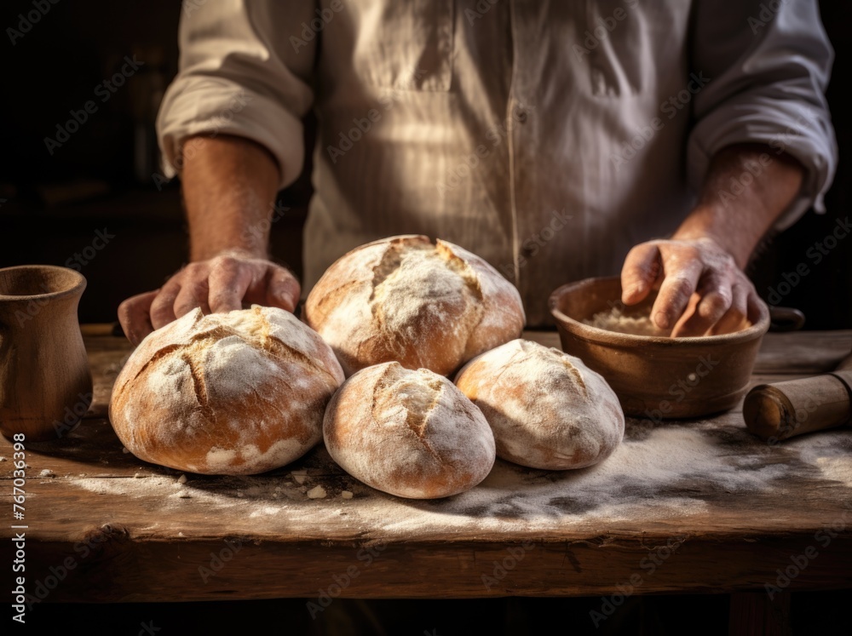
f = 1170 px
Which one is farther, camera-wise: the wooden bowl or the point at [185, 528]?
wooden bowl
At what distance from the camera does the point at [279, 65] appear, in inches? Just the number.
53.7
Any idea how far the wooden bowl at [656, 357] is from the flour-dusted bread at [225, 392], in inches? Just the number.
15.1
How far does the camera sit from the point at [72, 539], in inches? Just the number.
34.8
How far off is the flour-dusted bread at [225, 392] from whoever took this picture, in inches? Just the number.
37.1
